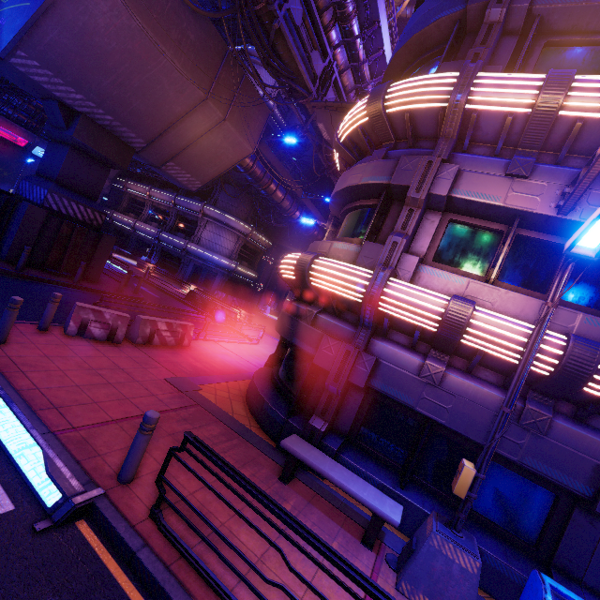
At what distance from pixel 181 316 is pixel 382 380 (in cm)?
1451

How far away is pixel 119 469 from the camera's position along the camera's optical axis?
4.62 metres

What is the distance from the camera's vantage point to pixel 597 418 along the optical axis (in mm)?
5309

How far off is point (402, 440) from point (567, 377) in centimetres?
352

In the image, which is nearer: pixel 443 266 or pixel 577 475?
pixel 577 475

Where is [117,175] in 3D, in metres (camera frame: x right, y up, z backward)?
(-24.26, 16.52, -39.91)

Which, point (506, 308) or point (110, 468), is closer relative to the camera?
point (110, 468)

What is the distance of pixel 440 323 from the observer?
565 cm

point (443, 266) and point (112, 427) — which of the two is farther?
point (443, 266)

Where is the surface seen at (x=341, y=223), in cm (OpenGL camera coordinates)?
(154, 282, -1109)

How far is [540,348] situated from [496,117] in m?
4.82

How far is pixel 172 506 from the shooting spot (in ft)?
12.9

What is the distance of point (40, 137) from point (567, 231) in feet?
161

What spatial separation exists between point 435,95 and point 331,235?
5983mm

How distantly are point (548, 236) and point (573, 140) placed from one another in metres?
1.84

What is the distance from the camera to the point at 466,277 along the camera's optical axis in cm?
656

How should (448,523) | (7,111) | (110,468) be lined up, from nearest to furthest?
(110,468) → (448,523) → (7,111)

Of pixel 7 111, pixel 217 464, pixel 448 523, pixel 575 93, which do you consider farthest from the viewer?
pixel 7 111

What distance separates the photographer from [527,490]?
5.94 metres

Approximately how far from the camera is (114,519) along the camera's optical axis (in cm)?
381

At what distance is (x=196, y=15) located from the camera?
42.9 ft

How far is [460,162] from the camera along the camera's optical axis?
685 centimetres

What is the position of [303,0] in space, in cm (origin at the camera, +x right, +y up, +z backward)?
(16, 1433, -1435)
